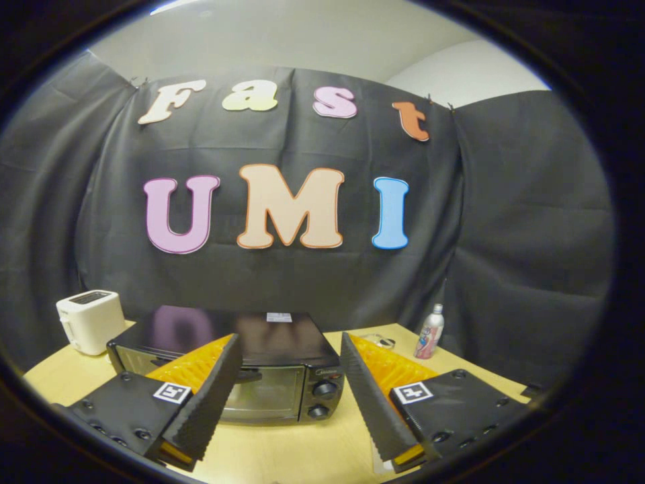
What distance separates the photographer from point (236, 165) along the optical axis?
67.2 centimetres

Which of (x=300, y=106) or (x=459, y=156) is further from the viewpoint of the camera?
(x=459, y=156)

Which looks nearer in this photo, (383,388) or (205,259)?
(383,388)

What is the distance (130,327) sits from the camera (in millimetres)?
230

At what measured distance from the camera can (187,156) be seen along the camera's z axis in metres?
0.628

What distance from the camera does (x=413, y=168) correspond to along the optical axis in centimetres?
87.2

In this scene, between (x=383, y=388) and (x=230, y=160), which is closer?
(x=383, y=388)

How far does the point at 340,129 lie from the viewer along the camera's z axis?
30.96 inches

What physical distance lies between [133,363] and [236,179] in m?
0.667

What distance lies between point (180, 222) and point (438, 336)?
896mm

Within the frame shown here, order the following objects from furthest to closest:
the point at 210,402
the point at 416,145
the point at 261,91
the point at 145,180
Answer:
the point at 416,145 > the point at 261,91 > the point at 145,180 > the point at 210,402

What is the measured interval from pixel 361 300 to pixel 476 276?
547mm

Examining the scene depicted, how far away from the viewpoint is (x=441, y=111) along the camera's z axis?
928 mm

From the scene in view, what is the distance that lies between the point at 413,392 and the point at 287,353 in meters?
0.235

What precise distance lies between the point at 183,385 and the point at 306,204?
70.7 centimetres

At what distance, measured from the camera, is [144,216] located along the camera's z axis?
0.590 meters

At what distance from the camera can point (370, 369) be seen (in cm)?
9.2

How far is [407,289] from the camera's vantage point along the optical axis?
0.840m

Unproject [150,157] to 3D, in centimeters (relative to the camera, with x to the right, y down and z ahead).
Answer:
(-63.9, -38.4, 58.7)

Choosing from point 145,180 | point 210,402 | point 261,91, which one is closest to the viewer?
point 210,402

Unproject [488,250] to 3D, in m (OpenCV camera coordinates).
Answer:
(0.728, 0.031, 0.757)

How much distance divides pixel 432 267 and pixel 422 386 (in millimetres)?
960

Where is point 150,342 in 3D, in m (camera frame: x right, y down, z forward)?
(-0.242, 0.164, 0.209)
